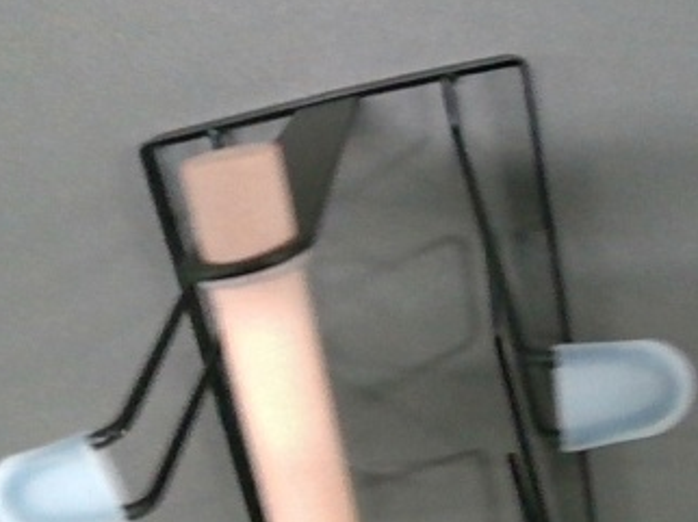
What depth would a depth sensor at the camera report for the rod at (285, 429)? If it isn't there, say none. about 12.5 centimeters
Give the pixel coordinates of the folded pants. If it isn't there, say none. none
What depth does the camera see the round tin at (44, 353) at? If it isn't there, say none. none
